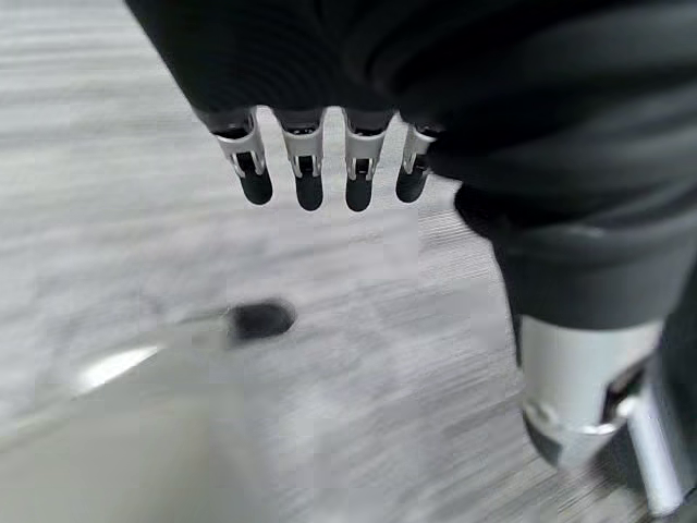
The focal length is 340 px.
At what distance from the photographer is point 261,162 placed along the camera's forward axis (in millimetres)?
163

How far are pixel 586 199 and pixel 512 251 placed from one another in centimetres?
1.2

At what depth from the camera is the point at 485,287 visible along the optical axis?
0.819m

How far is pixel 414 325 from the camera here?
72.0 cm

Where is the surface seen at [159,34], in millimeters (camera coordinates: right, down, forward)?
(-37, -46, 64)

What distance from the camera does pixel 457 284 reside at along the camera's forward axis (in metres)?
0.789

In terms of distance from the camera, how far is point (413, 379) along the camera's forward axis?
693 mm

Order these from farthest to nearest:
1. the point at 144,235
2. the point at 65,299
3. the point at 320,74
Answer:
the point at 144,235 > the point at 65,299 > the point at 320,74

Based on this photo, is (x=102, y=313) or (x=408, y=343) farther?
(x=408, y=343)

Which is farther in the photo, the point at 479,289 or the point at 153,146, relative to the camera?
the point at 479,289

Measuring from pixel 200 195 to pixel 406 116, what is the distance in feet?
2.121

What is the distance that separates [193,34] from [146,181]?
652mm

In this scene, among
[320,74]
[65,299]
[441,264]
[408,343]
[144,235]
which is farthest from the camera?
[441,264]

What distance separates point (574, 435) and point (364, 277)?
2.041 feet

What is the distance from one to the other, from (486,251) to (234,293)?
602mm

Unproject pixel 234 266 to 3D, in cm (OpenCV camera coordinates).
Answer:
(-22.1, -2.6, 61.9)

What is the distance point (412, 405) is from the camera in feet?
2.229

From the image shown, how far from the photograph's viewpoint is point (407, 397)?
2.229 ft

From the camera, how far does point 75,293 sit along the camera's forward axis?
0.523m

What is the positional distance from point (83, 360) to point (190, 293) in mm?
172

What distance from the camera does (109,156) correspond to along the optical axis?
1.946 feet

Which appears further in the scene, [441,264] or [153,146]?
[441,264]

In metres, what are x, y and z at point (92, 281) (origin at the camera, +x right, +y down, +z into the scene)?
(-0.414, 0.002, 0.535)
